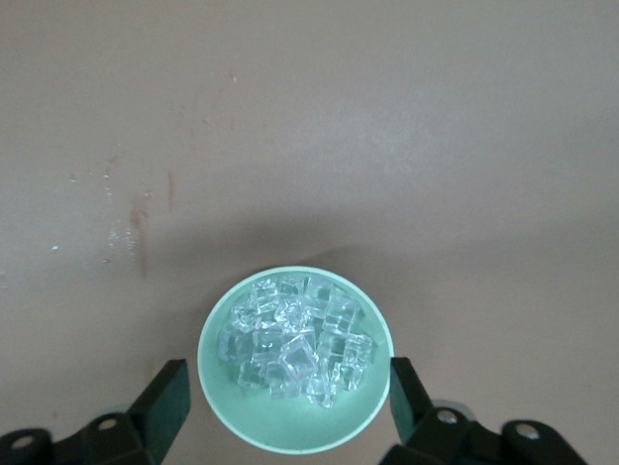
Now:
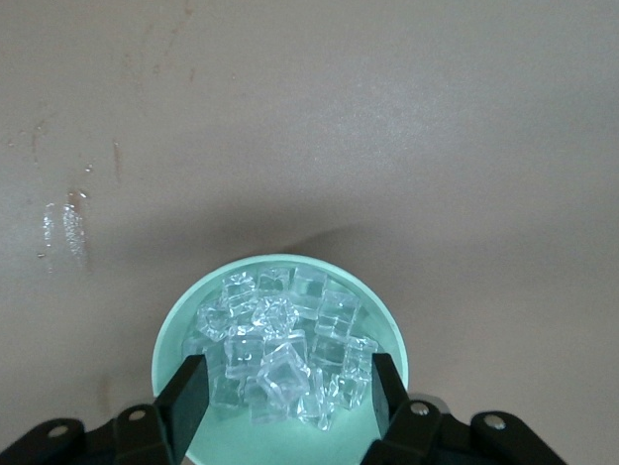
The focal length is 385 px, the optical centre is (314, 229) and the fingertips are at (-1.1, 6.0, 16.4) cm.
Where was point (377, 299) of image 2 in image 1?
[372, 303]
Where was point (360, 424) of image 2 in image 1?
[356, 404]
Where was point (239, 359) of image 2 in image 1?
[263, 346]
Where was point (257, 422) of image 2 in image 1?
[275, 398]
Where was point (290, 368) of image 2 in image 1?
[304, 353]
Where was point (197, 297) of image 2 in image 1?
[232, 298]
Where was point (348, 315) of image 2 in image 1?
[349, 316]
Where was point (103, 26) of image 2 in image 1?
[166, 86]
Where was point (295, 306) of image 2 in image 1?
[308, 307]
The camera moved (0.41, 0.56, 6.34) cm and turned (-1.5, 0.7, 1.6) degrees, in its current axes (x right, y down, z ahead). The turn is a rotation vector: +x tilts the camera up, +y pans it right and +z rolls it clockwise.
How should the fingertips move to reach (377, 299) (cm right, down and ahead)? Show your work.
Same point in image 1: (372, 303)
Lens distortion: small
With the camera's turn undone = (372, 303) rotated by (1.5, -0.7, -1.6) degrees = (369, 291)
Shift in x = 369 - 377 = -8 px, too small to triangulate
Estimated depth: about 20.2 cm
Right of the camera = (x - centre x) * depth / focal length = (377 - 314) * 20.2 / 385 = 3.3 cm
Down from the camera = (y - centre y) * depth / focal length = (299 - 229) * 20.2 / 385 = 3.7 cm
From the fingertips = (right, down, depth) - fingertips = (3.3, 3.7, 20.2) - (-1.1, 6.0, 16.4) = (4.4, -2.3, 3.8) cm
Is that point where the fingertips would close? no
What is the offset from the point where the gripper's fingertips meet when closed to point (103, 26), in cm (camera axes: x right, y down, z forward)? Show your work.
Same point in image 1: (166, 86)
Lens distortion: small
With the camera's turn undone = (166, 86) rotated by (1.5, -0.7, -1.6) degrees = (155, 78)
Shift in x = 155 - 103 = 52 px
Pixels from centre = 155 - 314 = -159 px
Depth = (focal length * move right - pixels from centre * move ahead) / shift = (385 * 0.41 - (-159) * 6.34) / 52 = (157.85 - (-1008.06)) / 52 = 1165.91 / 52 = 22.4 cm
Right of the camera: about -12.4 cm
Down from the camera: about -12.0 cm
From the fingertips = (right, down, depth) - fingertips = (-12.4, -12.0, 22.4) - (-1.1, 6.0, 16.4) = (-11.3, -18.0, 6.0) cm
Is that point where the fingertips would close? no
